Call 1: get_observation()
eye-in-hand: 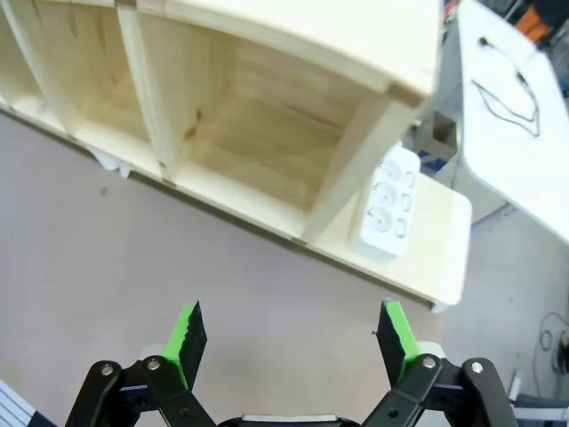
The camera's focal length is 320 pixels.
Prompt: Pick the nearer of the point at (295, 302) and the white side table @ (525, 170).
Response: the point at (295, 302)

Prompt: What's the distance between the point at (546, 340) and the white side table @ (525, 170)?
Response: about 155.9cm

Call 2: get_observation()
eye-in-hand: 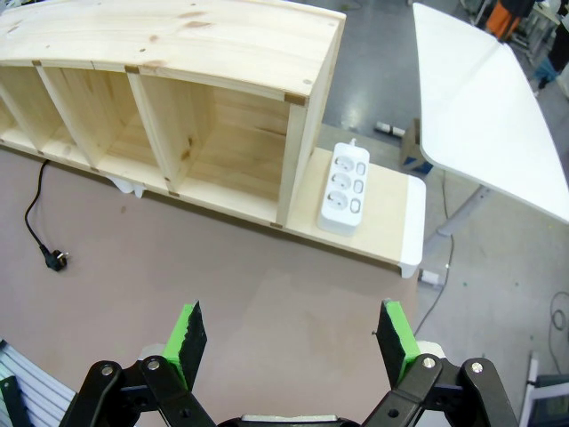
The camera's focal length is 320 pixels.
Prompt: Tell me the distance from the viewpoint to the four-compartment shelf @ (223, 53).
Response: about 31.3cm

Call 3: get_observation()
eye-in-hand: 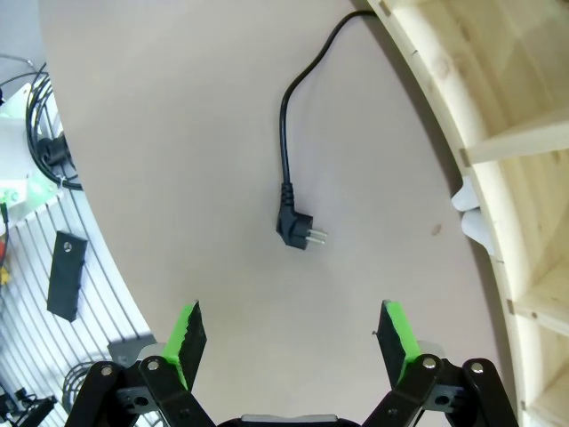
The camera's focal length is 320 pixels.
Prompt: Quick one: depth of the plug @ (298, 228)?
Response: about 31.5cm

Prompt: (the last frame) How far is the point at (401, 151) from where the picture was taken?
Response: about 35.4cm

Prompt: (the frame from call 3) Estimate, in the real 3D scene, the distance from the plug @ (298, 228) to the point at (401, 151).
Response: about 15.5cm

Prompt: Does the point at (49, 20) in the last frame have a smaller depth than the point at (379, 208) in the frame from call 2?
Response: yes

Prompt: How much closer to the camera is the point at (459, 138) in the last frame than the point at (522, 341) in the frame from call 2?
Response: 107.8cm

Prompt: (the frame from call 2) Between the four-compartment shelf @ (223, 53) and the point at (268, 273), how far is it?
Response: about 36.7cm

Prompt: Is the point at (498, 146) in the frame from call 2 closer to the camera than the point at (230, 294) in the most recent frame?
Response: no

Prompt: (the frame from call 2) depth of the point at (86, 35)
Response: about 33.6cm

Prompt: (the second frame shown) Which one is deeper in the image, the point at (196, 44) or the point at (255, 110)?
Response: the point at (255, 110)

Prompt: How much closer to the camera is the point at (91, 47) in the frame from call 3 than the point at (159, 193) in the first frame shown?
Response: 15.0cm

